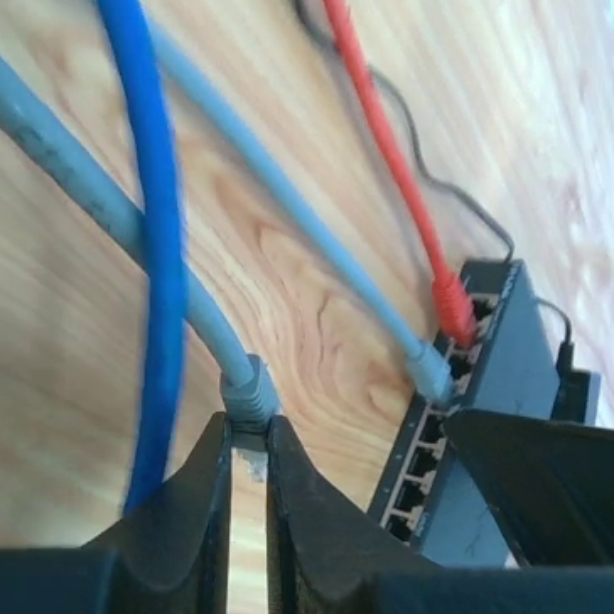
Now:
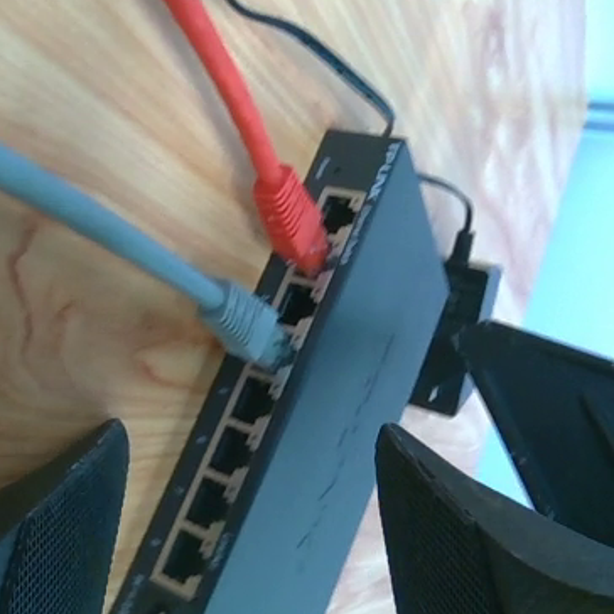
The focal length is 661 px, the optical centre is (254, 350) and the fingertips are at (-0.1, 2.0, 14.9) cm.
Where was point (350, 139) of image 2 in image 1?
[483, 263]
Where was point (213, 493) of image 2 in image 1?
[412, 489]
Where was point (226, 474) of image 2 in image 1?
[420, 476]
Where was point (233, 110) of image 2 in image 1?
[423, 236]
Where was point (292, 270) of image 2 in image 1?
[453, 345]
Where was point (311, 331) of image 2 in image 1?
[470, 383]
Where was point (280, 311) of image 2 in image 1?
[449, 368]
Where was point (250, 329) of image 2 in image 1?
[436, 373]
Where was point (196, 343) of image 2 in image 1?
[394, 387]
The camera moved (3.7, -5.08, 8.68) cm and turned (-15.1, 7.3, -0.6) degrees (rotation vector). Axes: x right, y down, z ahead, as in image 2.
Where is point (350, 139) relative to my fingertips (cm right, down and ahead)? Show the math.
Same point in image 1: (483, 263)
Lens distortion: small
Corrected for the turn = (483, 263) rotated by (15.1, -7.3, 0.6) degrees = (406, 84)
Disparity in x = 406 - 350 = 56 px
Pixels from centre = 406 - 254 = 152 px
Depth = (focal length × move right - pixels from centre × move ahead) / disparity = (661 × 3.7 - 152 × 8.68) / 56 = (2445.7 - 1319.36) / 56 = 1126.34 / 56 = 20.1 cm
Right of the camera = (x - centre x) × depth / focal length = (350 - 254) × 20.1 / 661 = 2.9 cm
Down from the camera = (y - centre y) × depth / focal length = (139 - 350) × 20.1 / 661 = -6.4 cm
Offset = (right, down, depth) - fingertips = (2.9, -6.4, 20.1) - (-0.1, 2.0, 14.9) = (3.0, -8.4, 5.2) cm
If I closed now, would that point be between the fingertips? no
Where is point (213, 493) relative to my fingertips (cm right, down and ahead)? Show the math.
Same point in image 1: (412, 489)
Lens distortion: small
Corrected for the turn = (412, 489) rotated by (15.1, -7.3, 0.6) degrees = (322, 313)
Disparity in y = 313 - 493 = -180 px
Pixels from centre = 313 - 350 = -37 px
Depth = (focal length × move down - pixels from centre × move ahead) / disparity = (661 × (-5.08) - (-37) × 8.68) / (-180) = (-3357.88 - (-321.16)) / (-180) = -3036.72 / (-180) = 16.9 cm
Right of the camera = (x - centre x) × depth / focal length = (213 - 254) × 16.9 / 661 = -1.0 cm
Down from the camera = (y - centre y) × depth / focal length = (493 - 350) × 16.9 / 661 = 3.7 cm
Offset = (right, down, depth) - fingertips = (-1.0, 3.7, 16.9) - (-0.1, 2.0, 14.9) = (-0.9, 1.7, 2.0) cm
If I closed now, would that point be between the fingertips? no
